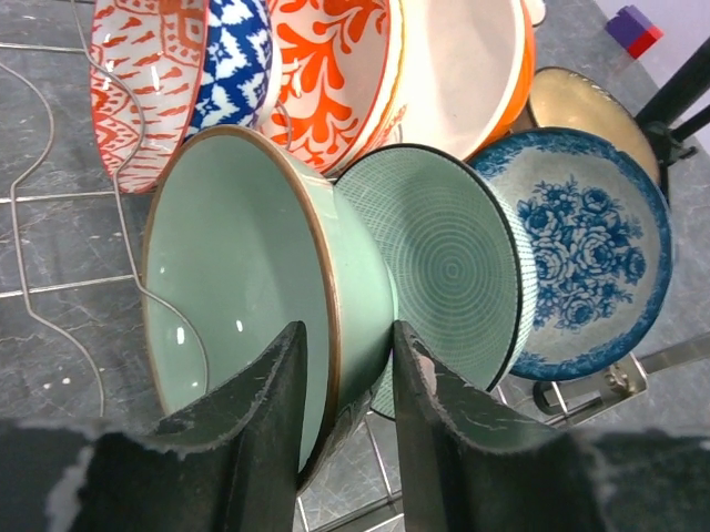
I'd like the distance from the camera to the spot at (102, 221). 24.7 centimeters
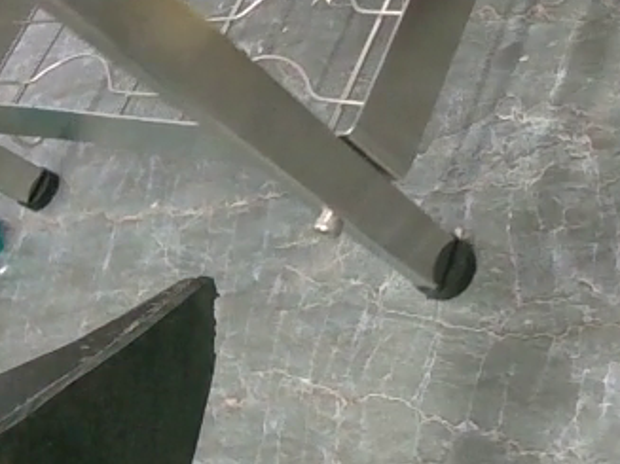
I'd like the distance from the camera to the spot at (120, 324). 12.3 centimeters
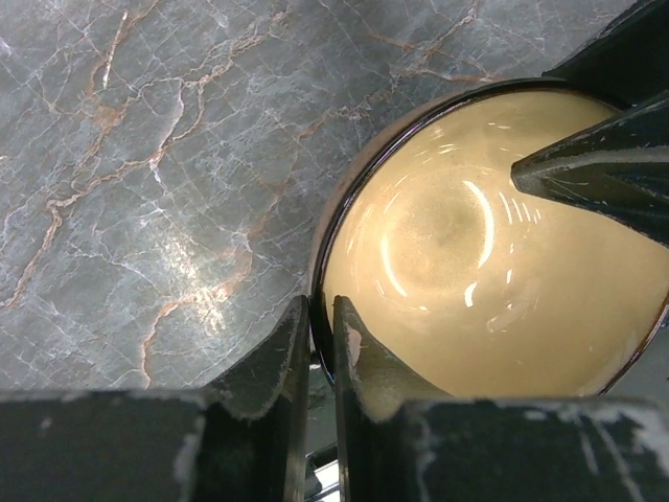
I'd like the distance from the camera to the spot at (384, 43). 20.3 centimeters
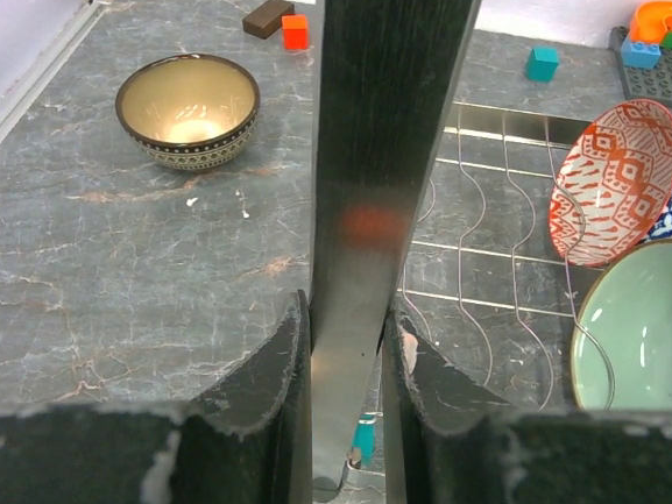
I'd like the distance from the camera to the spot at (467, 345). 35.9 centimeters
